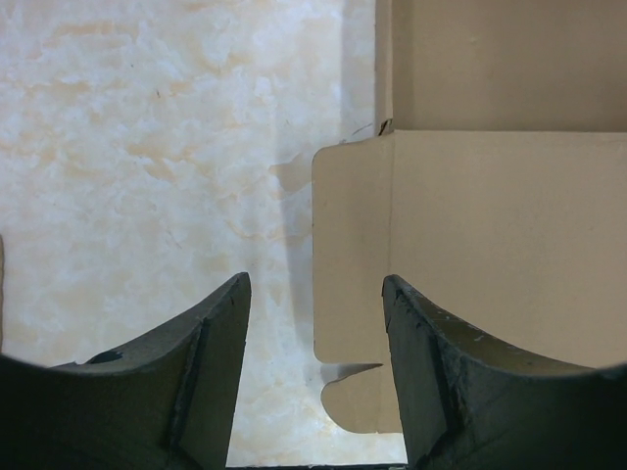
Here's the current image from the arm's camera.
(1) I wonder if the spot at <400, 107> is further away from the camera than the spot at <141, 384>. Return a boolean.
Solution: True
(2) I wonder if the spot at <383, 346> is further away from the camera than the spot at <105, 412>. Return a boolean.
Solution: True
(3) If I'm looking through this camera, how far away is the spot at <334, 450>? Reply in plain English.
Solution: I'd estimate 0.314 m.
